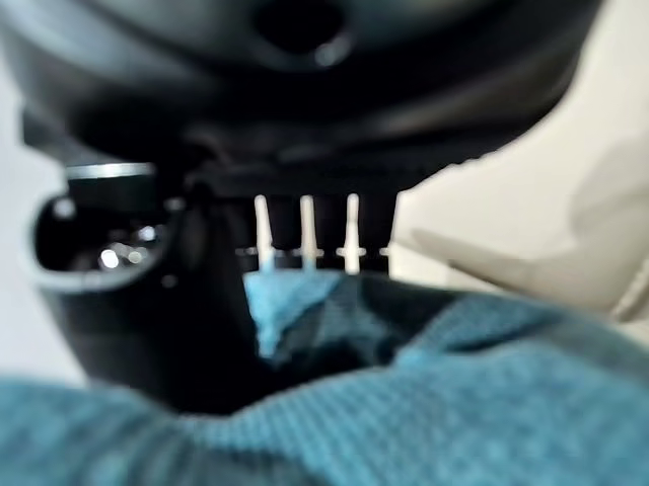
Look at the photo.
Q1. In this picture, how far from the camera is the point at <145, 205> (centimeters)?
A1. 6.5 cm.

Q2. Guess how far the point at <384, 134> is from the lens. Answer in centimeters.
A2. 5.7 cm.

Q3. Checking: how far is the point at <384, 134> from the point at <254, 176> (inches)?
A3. 1.2 in.

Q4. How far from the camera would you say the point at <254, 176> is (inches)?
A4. 2.7 in.

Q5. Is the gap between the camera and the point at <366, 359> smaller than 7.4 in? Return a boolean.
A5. True

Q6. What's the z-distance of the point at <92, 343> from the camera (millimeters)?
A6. 68 mm.

